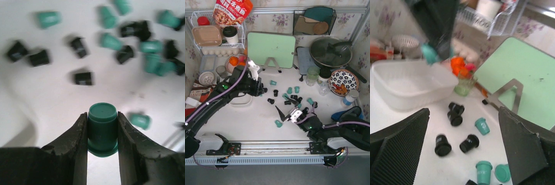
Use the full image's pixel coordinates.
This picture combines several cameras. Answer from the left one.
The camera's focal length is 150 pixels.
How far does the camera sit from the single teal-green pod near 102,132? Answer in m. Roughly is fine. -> It's about 0.13 m away.
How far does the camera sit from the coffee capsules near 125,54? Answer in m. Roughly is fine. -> It's about 0.35 m away.
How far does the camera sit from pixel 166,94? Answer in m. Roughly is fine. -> It's about 0.40 m away.
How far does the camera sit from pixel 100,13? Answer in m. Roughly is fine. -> It's about 0.36 m away.
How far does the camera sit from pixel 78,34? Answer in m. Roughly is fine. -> It's about 0.35 m away.
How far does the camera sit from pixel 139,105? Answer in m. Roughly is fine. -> It's about 0.38 m away.
